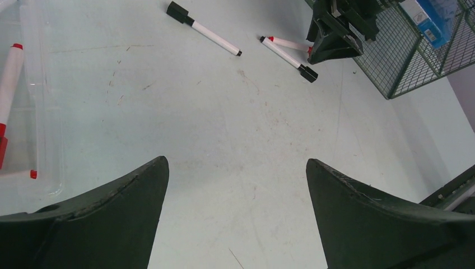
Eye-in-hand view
**If the gripper and the red-capped marker @ column 14, row 64 were listed in the camera's left-to-right order, would the red-capped marker @ column 14, row 64 come last?
Options: yes | no**
no

**If the red-capped marker @ column 14, row 64 had been mistakenly moved to exactly where the black-capped white marker @ column 307, row 73 is, which way would it need to go back in the image, left or right?
Options: left | right**
left

**Do you agree or disagree: the gripper isn't to the right of the black-capped white marker @ column 307, row 73 in the wrist camera image.
Options: disagree | agree**
agree

